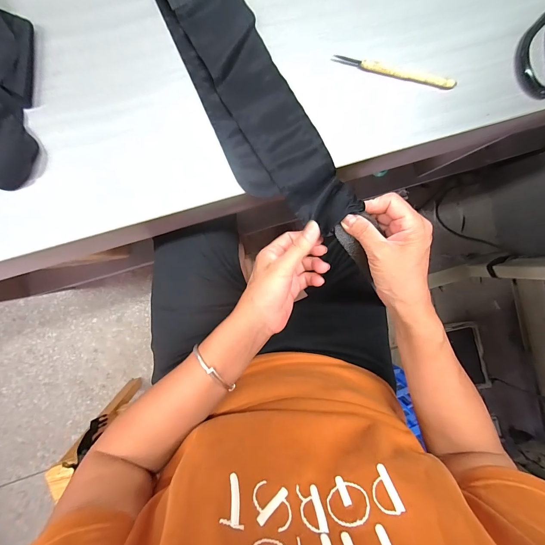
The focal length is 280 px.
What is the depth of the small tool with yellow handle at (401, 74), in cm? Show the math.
Edge pixels: (332, 58), (455, 86)
Physical span ~ 14.4 cm
Span in the image = sqrt((455 - 332)**2 + (86 - 58)**2) = 126 px
Distance from the camera = focal length * physical span / span in the image = 280 * 14.4 / 126 = 32.0 cm
